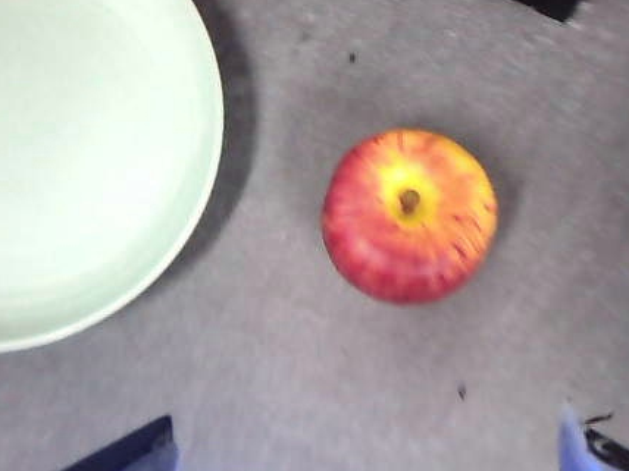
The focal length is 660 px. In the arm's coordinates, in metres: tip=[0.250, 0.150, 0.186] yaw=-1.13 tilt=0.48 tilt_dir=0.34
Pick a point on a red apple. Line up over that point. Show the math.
Red apple: at (409, 214)
Spot straight below the gripper: (351, 401)
Offset right in the picture ≈ 0.020 m
Offset up in the picture ≈ 0.073 m
Picture right, in the arm's axes = (cos(yaw), sin(yaw)) = (cos(-1.13), sin(-1.13)) = (0.427, -0.904)
Picture up, in the arm's axes = (-sin(yaw), cos(yaw)) = (0.904, 0.427)
Move = offset right × picture right + offset up × picture up = 0.020 × (0.427, -0.904) + 0.073 × (0.904, 0.427) = (0.075, 0.013) m
New position = tip + move = (0.250, 0.150) + (0.075, 0.013) = (0.325, 0.163) m
Length of the move = √(0.075² + 0.013²) = 0.076 m
Already lined up (within 0.02 m)? 0.076 ≥ 0.02, so no
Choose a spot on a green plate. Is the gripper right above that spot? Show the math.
Green plate: at (40, 150)
Spot straight below the gripper: (351, 401)
Offset right in the picture ≈ -0.143 m
Offset up in the picture ≈ 0.113 m
Picture right, in the arm's axes = (cos(yaw), sin(yaw)) = (cos(-1.13), sin(-1.13)) = (0.427, -0.904)
Picture up, in the arm's axes = (-sin(yaw), cos(yaw)) = (0.904, 0.427)
Move = offset right × picture right + offset up × picture up = -0.143 × (0.427, -0.904) + 0.113 × (0.904, 0.427) = (0.041, 0.178) m
New position = tip + move = (0.250, 0.150) + (0.041, 0.178) = (0.291, 0.328) m
Length of the move = √(0.041² + 0.178²) = 0.183 m
Lined up (within 0.02 m)? 0.183 ≥ 0.02, so no
